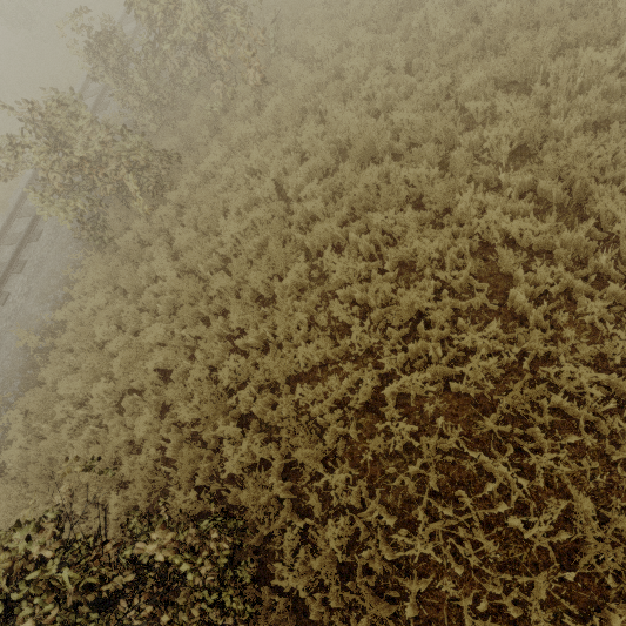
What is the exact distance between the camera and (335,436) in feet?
18.4

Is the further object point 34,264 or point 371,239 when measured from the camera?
point 34,264

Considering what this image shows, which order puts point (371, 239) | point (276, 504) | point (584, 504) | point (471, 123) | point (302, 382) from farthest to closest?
point (471, 123) → point (371, 239) → point (302, 382) → point (276, 504) → point (584, 504)

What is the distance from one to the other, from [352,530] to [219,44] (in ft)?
35.4

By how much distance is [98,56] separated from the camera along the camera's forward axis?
9778mm

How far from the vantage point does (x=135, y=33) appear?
1439 centimetres

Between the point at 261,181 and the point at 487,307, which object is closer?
the point at 487,307

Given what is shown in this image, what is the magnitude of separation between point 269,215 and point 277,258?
1.05m

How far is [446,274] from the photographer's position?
19.1 ft

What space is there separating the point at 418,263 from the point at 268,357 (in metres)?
2.82

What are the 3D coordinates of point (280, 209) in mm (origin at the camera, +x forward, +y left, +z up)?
(7983, 697, 2132)

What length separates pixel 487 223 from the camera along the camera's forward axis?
588 centimetres

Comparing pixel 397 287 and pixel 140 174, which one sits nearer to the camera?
pixel 397 287

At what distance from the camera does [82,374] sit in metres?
7.73

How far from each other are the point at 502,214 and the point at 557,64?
3.18 metres

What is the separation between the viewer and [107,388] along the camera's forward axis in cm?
757

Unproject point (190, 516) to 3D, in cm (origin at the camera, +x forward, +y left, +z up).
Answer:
(601, 204, -340)

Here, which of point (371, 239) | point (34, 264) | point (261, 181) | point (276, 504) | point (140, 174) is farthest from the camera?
point (34, 264)

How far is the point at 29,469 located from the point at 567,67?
12699mm

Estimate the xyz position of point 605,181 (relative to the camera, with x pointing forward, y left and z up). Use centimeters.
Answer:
(586, -435, 194)

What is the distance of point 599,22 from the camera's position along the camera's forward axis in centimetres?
697

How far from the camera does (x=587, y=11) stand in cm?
701

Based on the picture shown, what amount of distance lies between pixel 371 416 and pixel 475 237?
10.4ft
